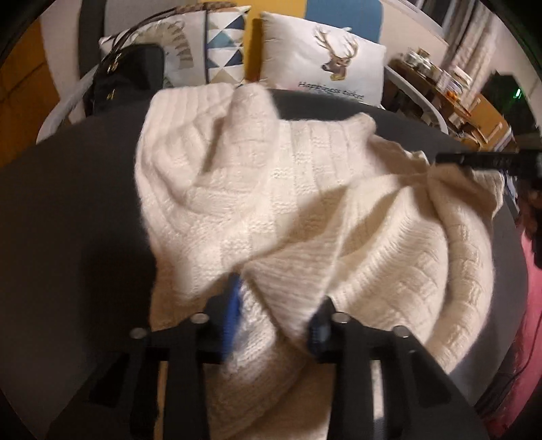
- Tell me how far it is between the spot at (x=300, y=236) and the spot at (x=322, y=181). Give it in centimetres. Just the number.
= 5.7
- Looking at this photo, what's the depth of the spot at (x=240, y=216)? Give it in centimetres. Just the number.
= 13.7
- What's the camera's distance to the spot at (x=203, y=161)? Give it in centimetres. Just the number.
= 15.4
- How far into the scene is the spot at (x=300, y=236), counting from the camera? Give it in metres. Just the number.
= 0.146
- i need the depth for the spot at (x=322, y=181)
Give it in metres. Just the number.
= 0.171
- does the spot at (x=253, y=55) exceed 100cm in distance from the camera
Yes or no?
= no
